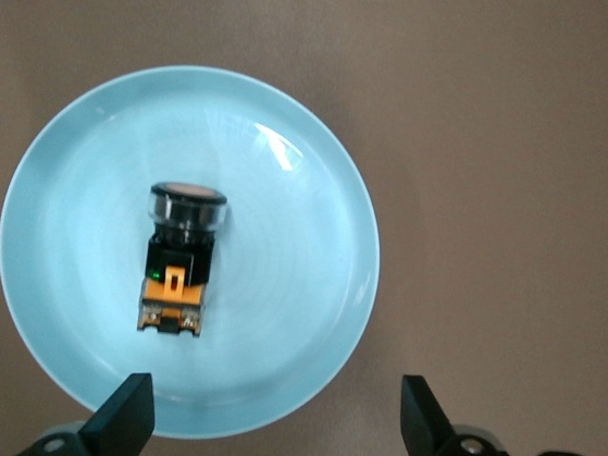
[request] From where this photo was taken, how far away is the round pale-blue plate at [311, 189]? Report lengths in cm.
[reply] Roughly 22.1 cm from the viewpoint.
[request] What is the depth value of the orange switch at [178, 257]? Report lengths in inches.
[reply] The depth is 7.4 in.
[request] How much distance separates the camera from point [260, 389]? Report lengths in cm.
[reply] 22.5 cm.
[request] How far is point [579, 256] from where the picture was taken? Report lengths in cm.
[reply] 24.0 cm, roughly.
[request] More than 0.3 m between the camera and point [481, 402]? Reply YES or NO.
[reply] NO
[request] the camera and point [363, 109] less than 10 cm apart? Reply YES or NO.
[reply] NO
